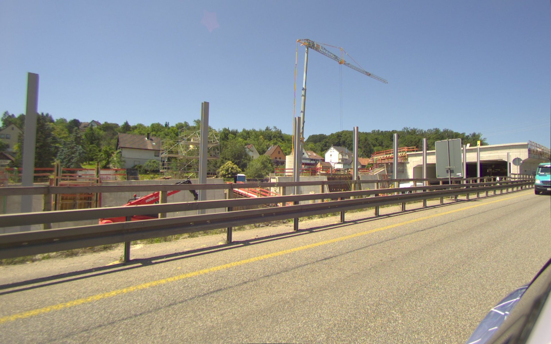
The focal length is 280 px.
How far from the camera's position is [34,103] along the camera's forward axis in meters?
7.62

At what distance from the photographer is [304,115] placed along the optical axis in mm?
60009

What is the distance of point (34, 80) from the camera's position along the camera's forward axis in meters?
7.62

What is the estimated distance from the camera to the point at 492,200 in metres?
15.2

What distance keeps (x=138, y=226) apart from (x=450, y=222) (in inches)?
662

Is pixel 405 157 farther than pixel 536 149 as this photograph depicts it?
Yes

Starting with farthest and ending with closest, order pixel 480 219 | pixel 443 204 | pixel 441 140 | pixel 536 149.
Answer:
1. pixel 536 149
2. pixel 441 140
3. pixel 443 204
4. pixel 480 219

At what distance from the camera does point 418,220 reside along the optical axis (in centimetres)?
859

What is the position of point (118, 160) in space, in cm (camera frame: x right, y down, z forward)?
(-4020, -210, 7450)

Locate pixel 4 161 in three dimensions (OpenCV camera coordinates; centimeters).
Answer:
(-5819, -158, 6209)

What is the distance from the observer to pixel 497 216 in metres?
9.57

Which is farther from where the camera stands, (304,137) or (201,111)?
(304,137)

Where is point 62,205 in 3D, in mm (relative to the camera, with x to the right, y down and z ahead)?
(-18312, 3062, 24921)

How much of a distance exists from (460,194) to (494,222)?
7678 mm

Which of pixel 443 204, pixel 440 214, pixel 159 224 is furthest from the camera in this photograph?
pixel 159 224

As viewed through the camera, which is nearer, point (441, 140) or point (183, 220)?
point (441, 140)

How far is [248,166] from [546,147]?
60.4 m

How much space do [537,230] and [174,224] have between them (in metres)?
18.3

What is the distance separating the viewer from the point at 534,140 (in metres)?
45.1

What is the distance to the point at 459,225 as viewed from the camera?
790cm

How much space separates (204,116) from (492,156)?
181ft

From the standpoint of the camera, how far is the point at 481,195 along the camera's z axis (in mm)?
17597

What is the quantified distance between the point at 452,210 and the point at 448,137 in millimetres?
6296
